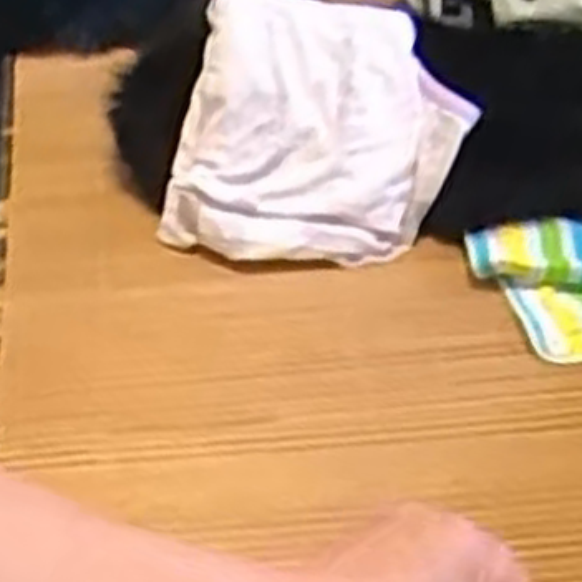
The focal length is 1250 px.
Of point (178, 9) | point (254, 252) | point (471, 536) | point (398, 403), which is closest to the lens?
point (471, 536)

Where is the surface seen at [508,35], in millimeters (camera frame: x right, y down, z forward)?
(144, -170, 840)

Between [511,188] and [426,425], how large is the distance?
0.18 meters

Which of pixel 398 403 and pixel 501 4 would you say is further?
pixel 501 4

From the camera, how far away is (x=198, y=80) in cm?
81.8

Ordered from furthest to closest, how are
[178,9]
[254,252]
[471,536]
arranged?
1. [178,9]
2. [254,252]
3. [471,536]

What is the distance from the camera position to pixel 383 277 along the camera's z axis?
79.9 cm

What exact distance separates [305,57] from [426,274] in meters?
0.16

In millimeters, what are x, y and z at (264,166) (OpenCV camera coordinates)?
(-17, -79, 798)

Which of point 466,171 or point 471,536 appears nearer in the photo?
point 471,536

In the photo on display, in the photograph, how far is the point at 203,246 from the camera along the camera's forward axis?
0.80m

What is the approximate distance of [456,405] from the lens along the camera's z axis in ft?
2.37

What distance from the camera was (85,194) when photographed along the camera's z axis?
84.2 cm

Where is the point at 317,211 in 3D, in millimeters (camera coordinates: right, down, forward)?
(17, -50, 792)

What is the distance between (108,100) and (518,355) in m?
0.34

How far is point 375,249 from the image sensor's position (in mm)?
801

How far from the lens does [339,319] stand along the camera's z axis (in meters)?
0.77

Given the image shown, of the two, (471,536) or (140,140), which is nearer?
(471,536)

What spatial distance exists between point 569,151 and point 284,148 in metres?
0.18

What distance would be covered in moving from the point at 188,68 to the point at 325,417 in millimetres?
277

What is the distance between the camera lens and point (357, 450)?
2.281ft

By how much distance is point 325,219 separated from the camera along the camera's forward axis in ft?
2.60

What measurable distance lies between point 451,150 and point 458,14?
0.482ft
